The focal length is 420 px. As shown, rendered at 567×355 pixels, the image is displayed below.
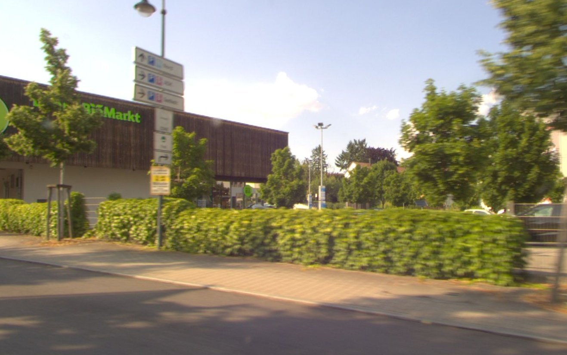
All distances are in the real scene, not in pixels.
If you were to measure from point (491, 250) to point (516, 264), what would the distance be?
0.43 meters

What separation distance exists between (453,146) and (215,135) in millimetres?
31468

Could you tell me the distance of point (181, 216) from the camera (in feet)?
35.2

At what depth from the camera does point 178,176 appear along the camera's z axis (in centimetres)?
2657

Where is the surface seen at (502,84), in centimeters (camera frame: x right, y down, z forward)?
(308, -125, 579)

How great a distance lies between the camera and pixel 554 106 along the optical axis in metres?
5.22

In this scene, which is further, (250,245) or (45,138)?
(45,138)

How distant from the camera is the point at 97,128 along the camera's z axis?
1269 cm

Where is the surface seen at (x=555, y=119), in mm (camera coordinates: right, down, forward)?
(3672, -756, 5496)

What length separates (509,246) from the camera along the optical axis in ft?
21.0

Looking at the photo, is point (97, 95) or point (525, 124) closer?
point (525, 124)

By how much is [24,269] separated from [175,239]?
318 cm

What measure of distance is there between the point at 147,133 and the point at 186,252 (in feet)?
95.1

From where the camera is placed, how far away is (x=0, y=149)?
75.2 ft

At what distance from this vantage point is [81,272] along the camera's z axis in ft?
27.3

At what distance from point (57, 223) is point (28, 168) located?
24333 millimetres

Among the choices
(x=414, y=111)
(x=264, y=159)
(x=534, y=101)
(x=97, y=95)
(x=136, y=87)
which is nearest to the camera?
(x=534, y=101)

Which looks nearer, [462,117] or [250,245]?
[250,245]

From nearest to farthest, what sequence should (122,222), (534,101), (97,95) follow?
(534,101)
(122,222)
(97,95)

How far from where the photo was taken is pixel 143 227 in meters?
11.5

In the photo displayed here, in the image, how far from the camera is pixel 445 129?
14866 millimetres

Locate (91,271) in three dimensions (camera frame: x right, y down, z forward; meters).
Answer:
(-3.71, 1.75, 8.41)

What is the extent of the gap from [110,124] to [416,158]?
27.7m
